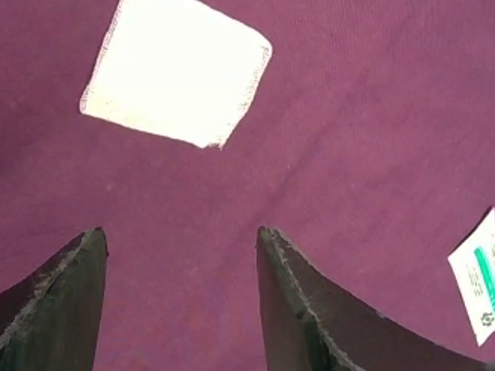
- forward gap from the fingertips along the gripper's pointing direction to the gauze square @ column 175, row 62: 0.09 m.
